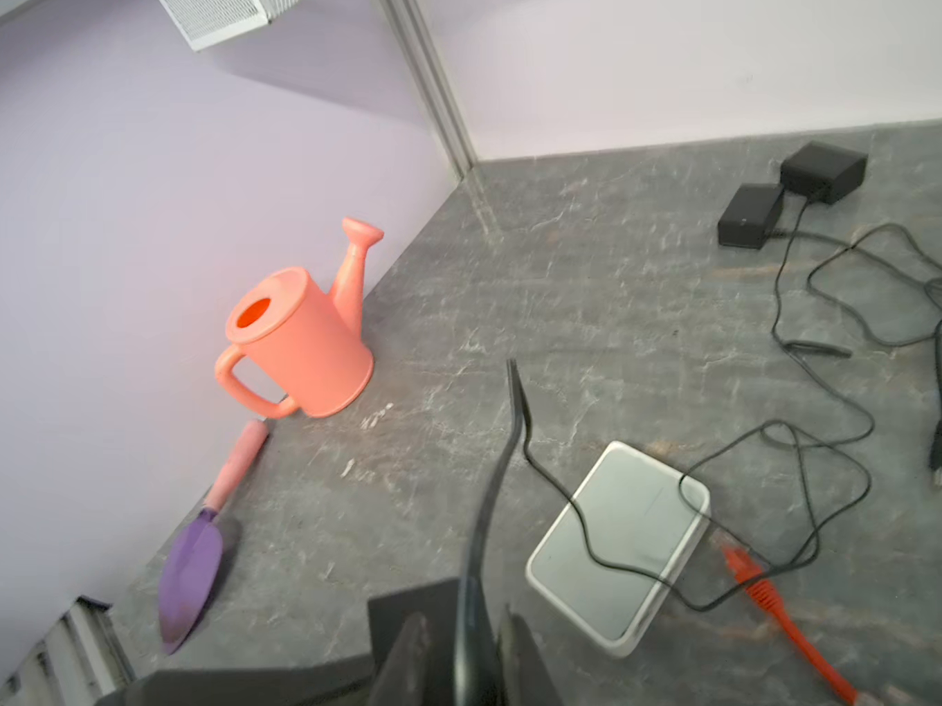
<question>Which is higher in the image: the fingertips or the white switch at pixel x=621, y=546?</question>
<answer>The white switch at pixel x=621, y=546</answer>
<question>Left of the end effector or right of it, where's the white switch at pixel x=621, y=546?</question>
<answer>Right</answer>
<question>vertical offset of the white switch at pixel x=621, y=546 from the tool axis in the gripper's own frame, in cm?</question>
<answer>12.0 centimeters down</answer>
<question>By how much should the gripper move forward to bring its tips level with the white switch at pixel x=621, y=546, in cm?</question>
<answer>14.2 centimeters</answer>
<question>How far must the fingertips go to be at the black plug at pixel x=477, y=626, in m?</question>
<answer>0.011 meters</answer>
